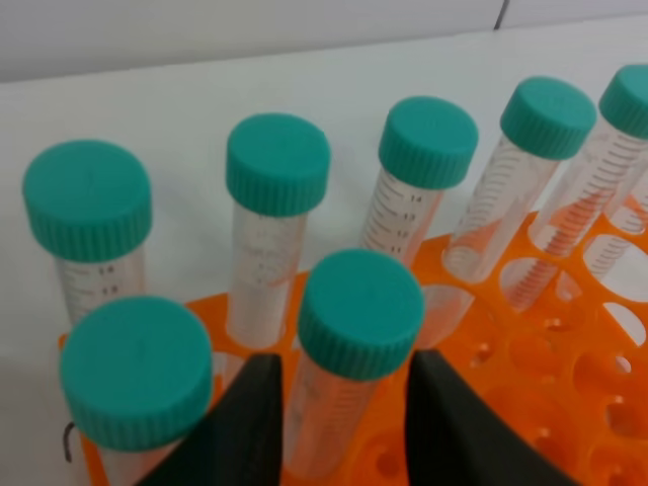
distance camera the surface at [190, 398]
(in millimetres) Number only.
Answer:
84
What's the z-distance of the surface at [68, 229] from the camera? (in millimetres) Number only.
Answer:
106
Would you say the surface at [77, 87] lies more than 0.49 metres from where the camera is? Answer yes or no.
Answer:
no
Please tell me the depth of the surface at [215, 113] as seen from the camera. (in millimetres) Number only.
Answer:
316
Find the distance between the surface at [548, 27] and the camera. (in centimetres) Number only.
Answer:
45.4
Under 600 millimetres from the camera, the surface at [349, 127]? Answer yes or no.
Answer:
yes
